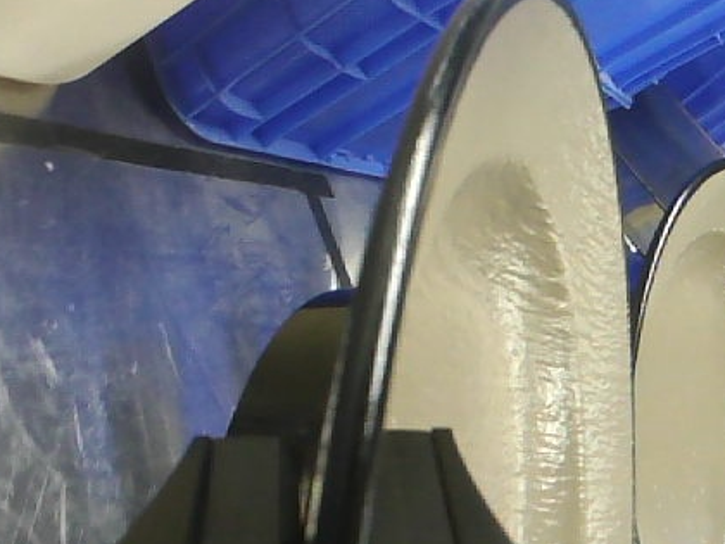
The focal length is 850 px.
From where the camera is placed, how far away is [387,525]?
0.292 ft

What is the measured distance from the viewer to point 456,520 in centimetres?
9.1

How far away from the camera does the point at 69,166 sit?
1.325 ft

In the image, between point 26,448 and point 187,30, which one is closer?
point 26,448

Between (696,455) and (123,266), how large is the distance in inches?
11.19

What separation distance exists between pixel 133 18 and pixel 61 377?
0.153 meters

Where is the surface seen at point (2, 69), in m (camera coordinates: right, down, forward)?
(-0.155, -0.087, 0.361)

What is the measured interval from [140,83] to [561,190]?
335mm

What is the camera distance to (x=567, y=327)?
8.91 inches

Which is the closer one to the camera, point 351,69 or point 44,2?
point 44,2

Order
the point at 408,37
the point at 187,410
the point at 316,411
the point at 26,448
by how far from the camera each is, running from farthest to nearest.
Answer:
the point at 408,37, the point at 187,410, the point at 26,448, the point at 316,411

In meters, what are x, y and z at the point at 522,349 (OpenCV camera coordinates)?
(0.040, 0.020, 0.215)

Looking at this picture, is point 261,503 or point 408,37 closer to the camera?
point 261,503

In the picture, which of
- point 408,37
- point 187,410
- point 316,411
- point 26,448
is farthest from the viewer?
point 408,37

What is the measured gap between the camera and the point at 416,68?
50.1 cm

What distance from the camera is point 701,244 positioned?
0.408 meters

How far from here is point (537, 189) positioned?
0.661 ft

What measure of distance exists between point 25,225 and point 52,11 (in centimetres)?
9.3

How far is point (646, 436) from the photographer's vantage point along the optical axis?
368 mm

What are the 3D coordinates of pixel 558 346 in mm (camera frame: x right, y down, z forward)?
(51, 20, 225)

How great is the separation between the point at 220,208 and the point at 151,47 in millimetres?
97

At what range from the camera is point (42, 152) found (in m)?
0.392

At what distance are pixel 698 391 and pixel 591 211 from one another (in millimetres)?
220
